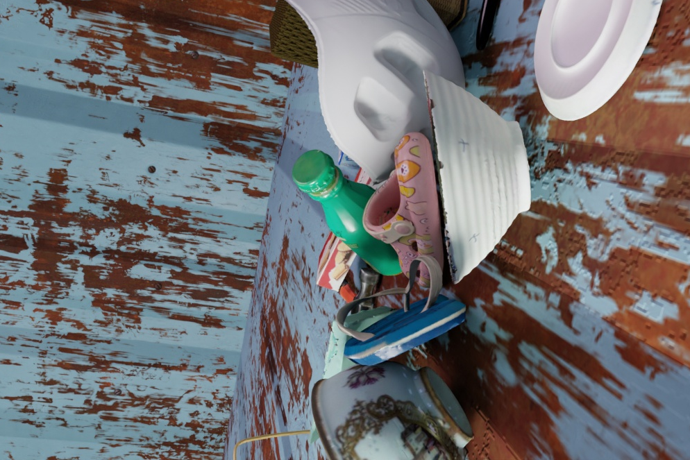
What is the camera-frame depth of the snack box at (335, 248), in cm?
95.8
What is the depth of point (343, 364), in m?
0.72
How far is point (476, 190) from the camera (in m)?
0.49
